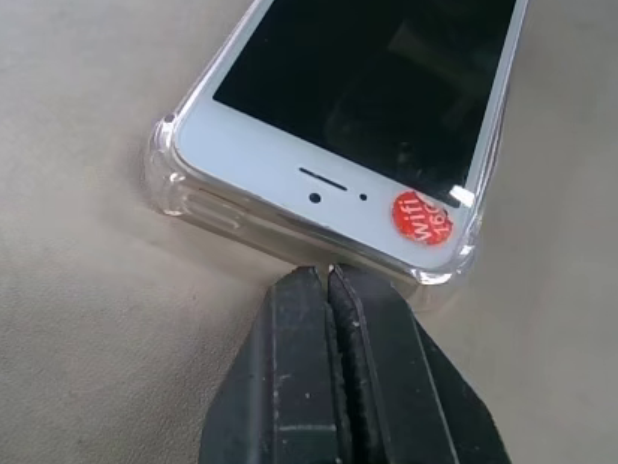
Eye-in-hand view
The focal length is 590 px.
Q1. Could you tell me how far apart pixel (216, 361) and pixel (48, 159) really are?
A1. 5.0 cm

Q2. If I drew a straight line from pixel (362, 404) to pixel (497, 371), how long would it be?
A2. 5.5 cm

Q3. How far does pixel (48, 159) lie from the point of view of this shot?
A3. 10.9 cm

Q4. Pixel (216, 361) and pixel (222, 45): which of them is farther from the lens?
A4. pixel (222, 45)

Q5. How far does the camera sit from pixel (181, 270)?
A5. 10.4 cm

